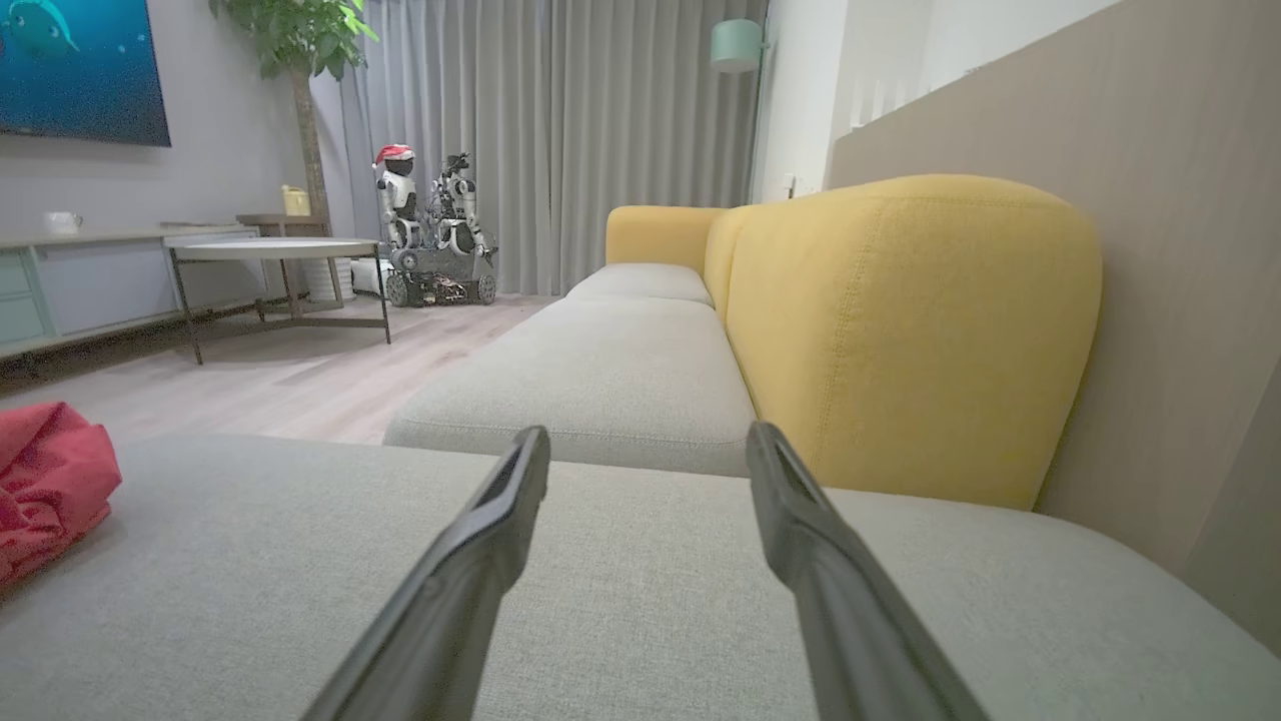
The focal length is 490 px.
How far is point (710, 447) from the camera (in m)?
0.674
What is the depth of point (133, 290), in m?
1.914
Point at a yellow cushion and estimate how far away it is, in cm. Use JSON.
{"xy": [918, 281], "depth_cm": 52.2}
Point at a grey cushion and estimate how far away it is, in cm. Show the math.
Pixel: (611, 369)
Edge pixels: (451, 367), (746, 391)
Span in pixels = √((746 - 451)² + (391 - 367)²) = 296 px
Actual span ≈ 51.1 cm
Depth = focal length · actual span / span in pixels = 490 · 51.1 / 296 = 84.6 cm
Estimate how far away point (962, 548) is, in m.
0.394
